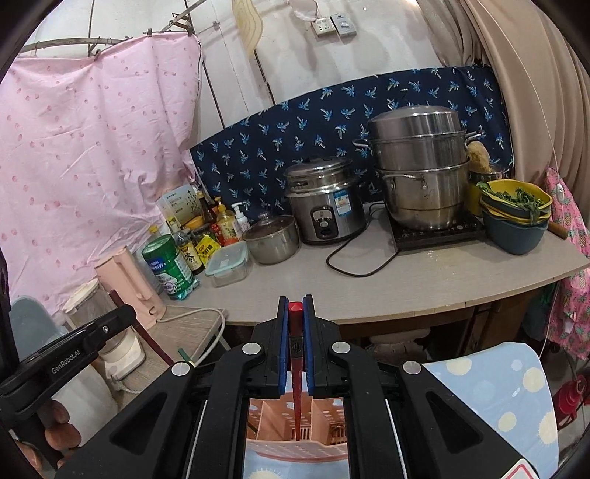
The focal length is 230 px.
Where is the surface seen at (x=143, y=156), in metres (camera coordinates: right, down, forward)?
(-0.630, -0.375, 0.731)

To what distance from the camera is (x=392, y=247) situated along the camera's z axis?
0.62 meters

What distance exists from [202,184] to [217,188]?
0.09 metres

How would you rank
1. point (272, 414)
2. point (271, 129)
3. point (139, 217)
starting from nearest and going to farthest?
point (272, 414) < point (139, 217) < point (271, 129)

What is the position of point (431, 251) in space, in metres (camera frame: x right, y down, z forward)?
(0.363, 0.009, 0.539)

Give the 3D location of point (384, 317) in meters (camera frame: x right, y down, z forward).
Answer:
(0.176, 0.139, 0.420)

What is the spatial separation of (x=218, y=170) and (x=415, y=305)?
1.00 meters

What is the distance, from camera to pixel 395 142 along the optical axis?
0.47 m

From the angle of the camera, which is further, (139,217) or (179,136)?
(179,136)

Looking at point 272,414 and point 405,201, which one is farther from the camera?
point 405,201

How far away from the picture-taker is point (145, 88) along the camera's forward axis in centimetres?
62.5

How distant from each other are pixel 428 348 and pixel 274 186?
3.465ft

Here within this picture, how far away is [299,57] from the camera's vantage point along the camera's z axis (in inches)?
29.55

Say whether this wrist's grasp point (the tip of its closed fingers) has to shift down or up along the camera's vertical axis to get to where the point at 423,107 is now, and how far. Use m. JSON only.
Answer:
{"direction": "up", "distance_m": 0.369}

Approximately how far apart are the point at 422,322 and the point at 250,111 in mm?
1073

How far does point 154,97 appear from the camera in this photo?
67.2 centimetres

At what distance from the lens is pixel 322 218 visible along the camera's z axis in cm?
68.0

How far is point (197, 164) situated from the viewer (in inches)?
40.11

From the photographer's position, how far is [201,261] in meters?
0.87

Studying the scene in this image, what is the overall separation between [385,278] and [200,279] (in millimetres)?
647

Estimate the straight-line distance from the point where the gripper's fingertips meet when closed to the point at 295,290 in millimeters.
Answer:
461

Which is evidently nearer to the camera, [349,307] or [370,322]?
[370,322]

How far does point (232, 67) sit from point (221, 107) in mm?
222

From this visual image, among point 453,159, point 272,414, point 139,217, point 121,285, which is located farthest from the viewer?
point 139,217

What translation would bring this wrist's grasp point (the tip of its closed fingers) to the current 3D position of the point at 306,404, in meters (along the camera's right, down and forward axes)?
(0.011, 0.157, 0.105)

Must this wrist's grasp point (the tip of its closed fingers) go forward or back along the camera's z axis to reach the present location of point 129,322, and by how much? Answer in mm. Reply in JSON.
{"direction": "forward", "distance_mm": 20}

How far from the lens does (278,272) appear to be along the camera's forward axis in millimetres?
691
